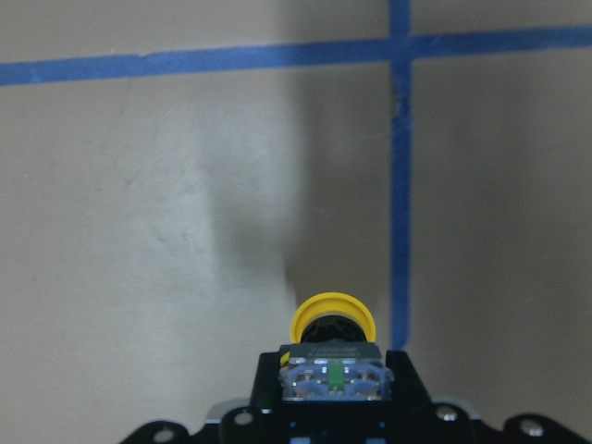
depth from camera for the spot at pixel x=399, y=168 0.212 m
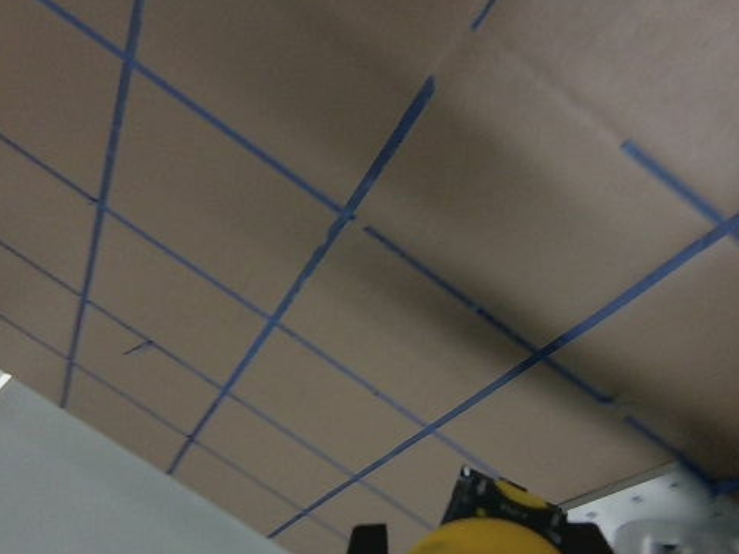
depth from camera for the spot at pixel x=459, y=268 0.561 m
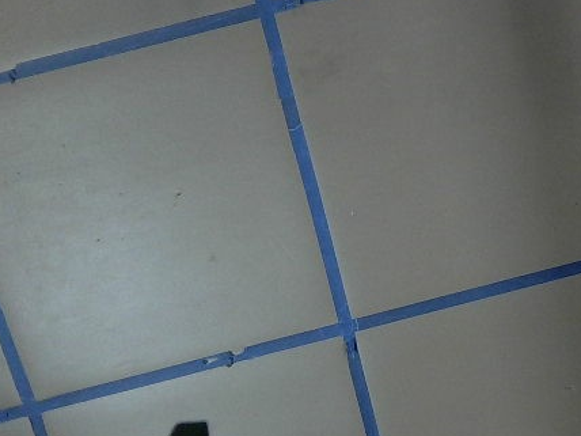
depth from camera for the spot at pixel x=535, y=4 0.430 m
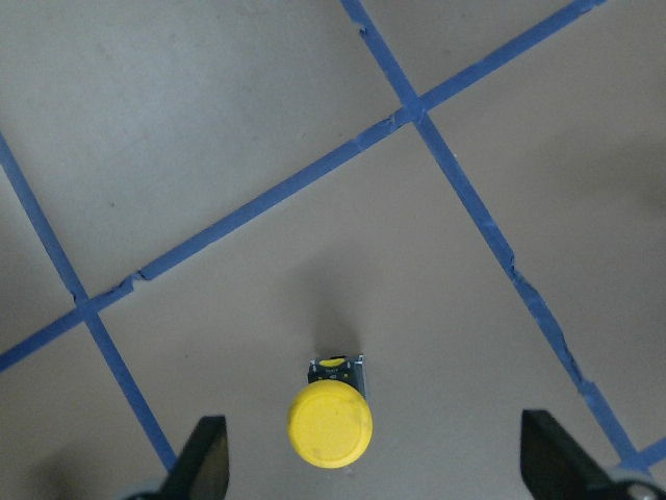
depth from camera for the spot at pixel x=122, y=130 0.311 m
